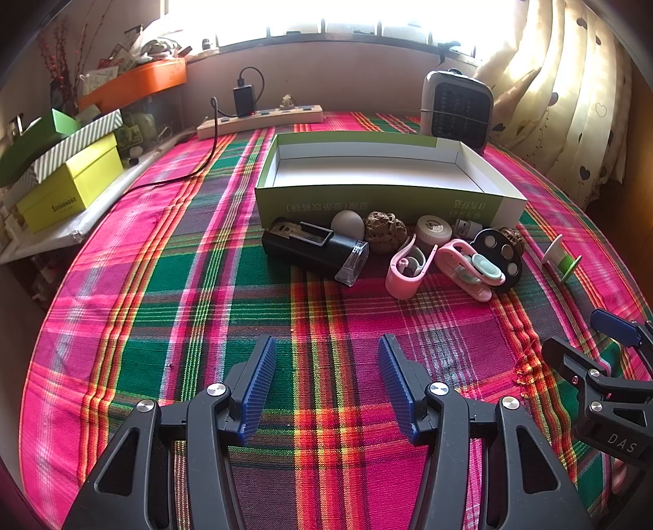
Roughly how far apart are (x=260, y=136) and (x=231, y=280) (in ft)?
1.077

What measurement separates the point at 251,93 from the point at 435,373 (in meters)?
0.524

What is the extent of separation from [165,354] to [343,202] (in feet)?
0.513

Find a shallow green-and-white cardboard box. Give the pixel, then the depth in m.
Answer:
(379, 198), 0.174 m

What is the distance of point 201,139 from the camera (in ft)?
1.336

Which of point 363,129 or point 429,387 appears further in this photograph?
point 363,129

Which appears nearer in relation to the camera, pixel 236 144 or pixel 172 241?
pixel 172 241

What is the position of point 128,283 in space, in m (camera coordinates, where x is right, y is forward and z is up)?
(-0.158, 0.156, -0.006)

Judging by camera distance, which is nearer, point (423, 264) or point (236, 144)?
point (423, 264)

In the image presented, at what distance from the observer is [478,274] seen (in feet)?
0.441

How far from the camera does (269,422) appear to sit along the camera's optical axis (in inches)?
3.93

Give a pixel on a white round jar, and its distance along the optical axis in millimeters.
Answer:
(433, 230), 161 millimeters

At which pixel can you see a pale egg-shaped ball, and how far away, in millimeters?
(347, 224), 159 millimeters

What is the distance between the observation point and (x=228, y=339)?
0.423 ft

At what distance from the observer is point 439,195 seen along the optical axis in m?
0.170

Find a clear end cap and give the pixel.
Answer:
(352,263)

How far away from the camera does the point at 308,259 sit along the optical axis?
0.150 meters

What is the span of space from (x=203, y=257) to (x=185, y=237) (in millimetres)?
38

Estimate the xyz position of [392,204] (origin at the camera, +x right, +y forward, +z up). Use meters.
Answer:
(0.049, 0.178, 0.055)

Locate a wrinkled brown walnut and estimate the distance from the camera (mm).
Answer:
[384, 232], 151 mm

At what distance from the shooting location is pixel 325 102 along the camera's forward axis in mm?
532

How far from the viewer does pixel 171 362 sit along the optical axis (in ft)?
0.386
